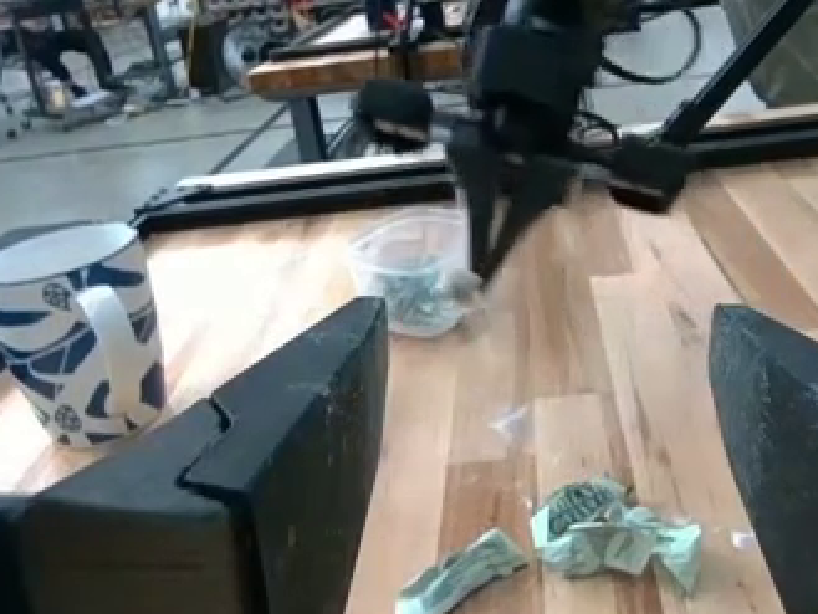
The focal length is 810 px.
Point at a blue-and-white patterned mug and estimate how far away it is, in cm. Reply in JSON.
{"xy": [65, 284], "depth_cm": 40.3}
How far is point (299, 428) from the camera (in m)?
0.070
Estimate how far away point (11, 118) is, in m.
4.911
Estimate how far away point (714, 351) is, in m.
0.105
